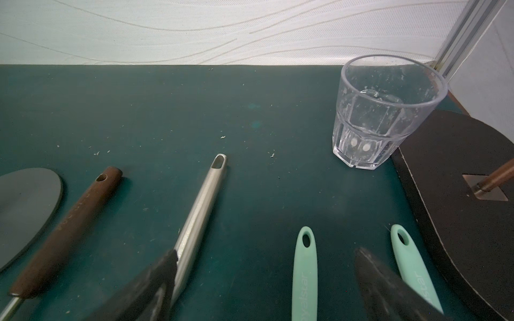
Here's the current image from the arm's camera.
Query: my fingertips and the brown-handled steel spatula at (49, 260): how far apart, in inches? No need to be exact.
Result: 8 in
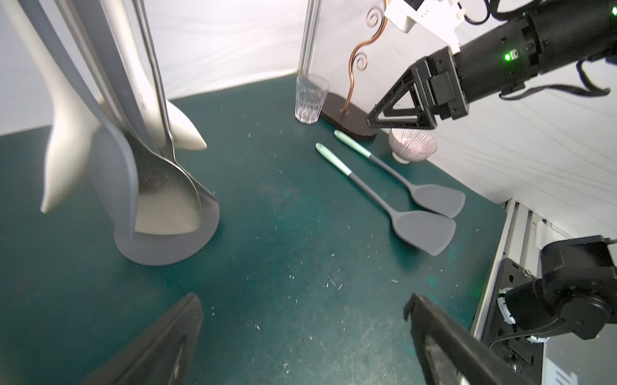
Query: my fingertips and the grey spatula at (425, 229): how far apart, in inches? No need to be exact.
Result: 14 in
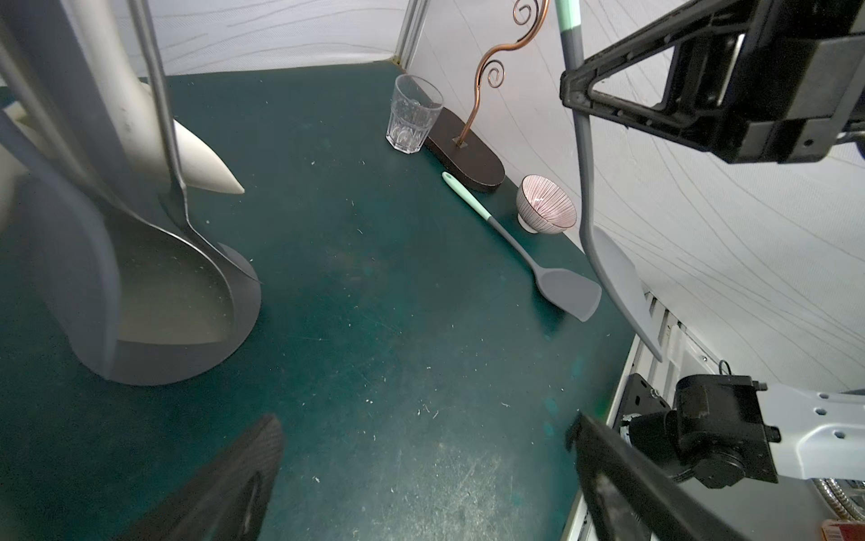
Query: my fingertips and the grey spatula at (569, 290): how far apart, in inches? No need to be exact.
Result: 17 in
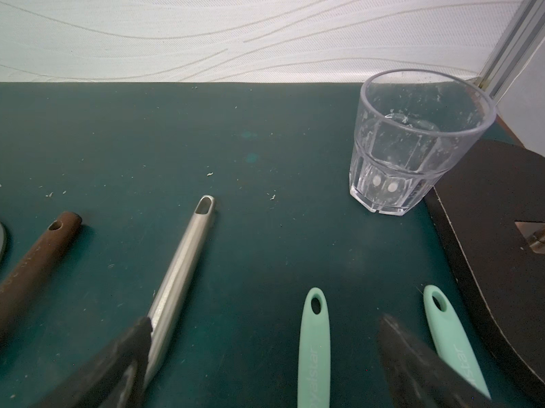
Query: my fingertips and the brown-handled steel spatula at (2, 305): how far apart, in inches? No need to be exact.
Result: 8 in
